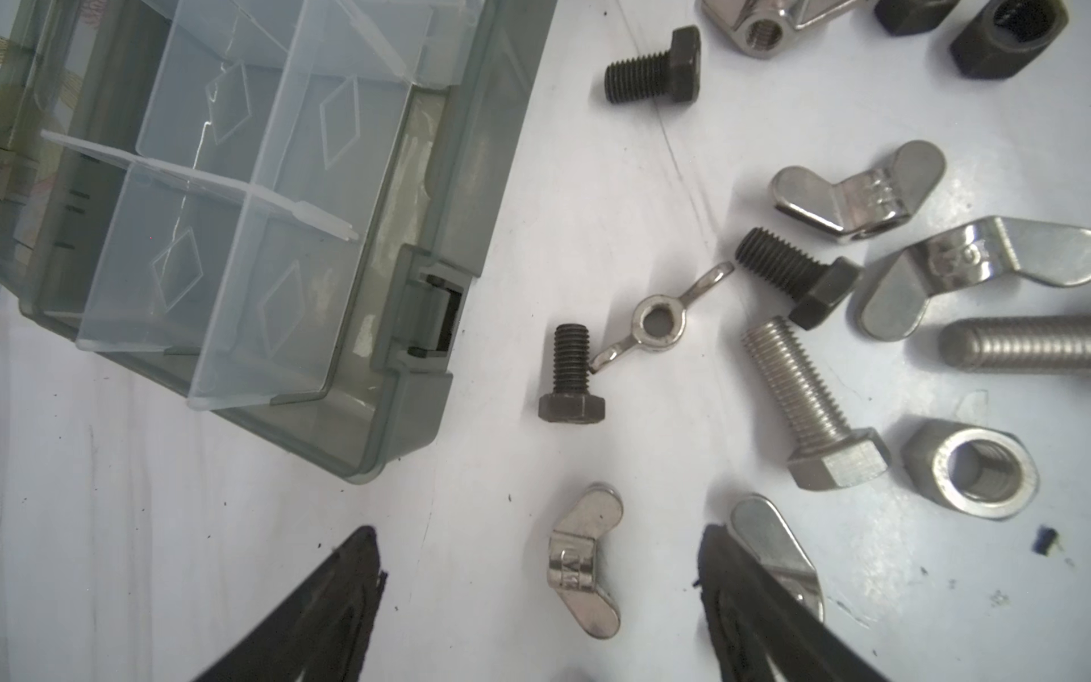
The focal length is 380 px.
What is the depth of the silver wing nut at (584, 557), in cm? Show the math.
Physical size ~ 4.8 cm
Edge pixels: (582, 629), (586, 489)
Apparent size = sqrt((586 - 582)**2 + (629 - 489)**2) = 140 px
Distance from the camera = focal length * physical size / apparent size = 380 * 4.8 / 140 = 13.0 cm
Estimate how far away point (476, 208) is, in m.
0.140
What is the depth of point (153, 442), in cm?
21.1
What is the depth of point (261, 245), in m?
0.134
